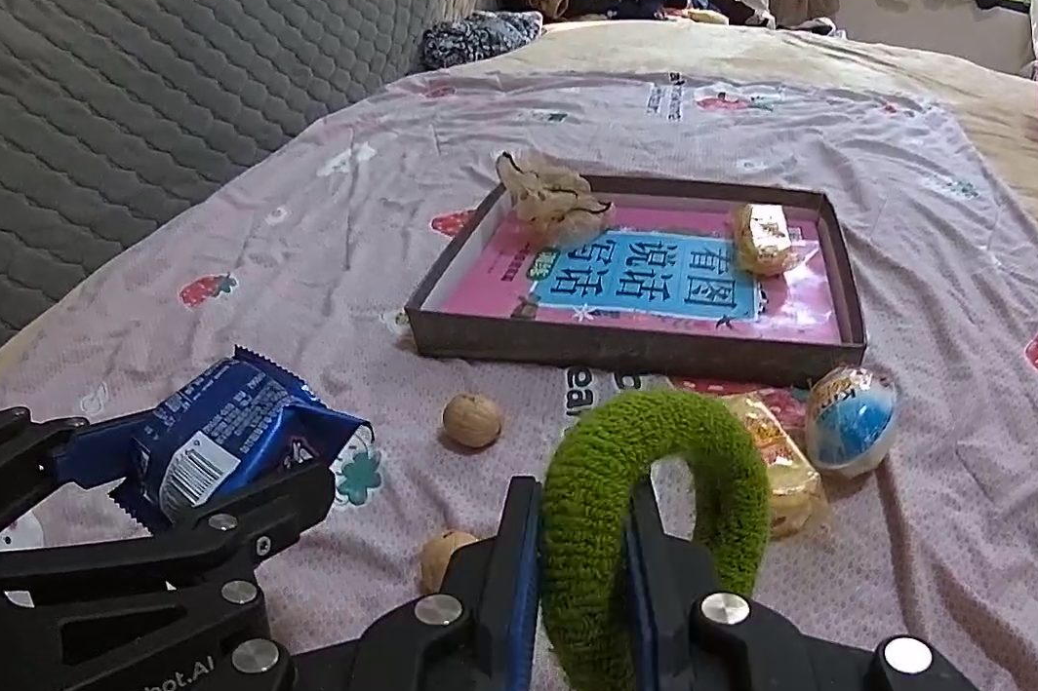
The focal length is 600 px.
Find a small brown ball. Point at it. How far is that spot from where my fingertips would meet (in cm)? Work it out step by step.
Where the fingertips would meet: at (588, 504), depth: about 12.9 cm
Small brown ball: at (472, 421), depth: about 31.9 cm
Forward = object depth - fingertip depth = 31.9 - 12.9 = 19.0 cm
Right of the fingertips: about -6.1 cm
Down from the fingertips: about 0.8 cm
Total distance = sqrt(forward^2 + right^2 + down^2) = sqrt(19.0^2 + (-6.1)^2 + 0.8^2) = 20.0 cm
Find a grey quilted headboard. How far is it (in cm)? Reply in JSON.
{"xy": [126, 29], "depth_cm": 53.7}
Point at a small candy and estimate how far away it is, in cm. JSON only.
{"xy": [852, 407], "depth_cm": 26.8}
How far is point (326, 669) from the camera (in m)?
0.07
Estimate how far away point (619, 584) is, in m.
0.10
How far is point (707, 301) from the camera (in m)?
0.43
